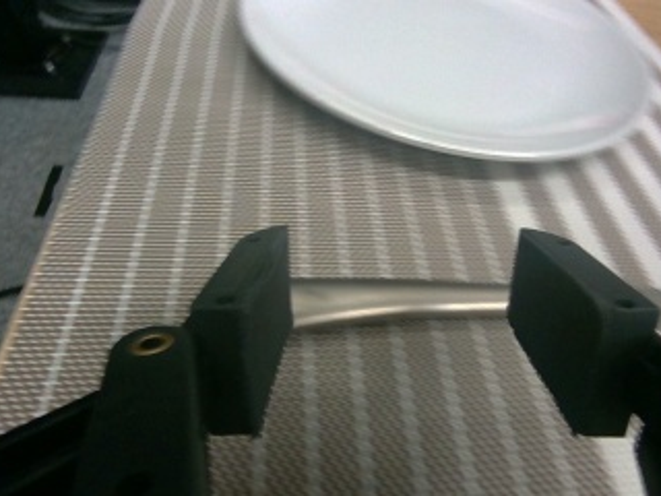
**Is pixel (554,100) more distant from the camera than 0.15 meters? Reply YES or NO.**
YES.

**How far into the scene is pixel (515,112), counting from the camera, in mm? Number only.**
203

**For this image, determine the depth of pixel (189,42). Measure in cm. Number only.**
22

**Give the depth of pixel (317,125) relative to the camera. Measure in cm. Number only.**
19

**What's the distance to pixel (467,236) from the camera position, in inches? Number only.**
6

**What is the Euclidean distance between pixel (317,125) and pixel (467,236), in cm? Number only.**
8

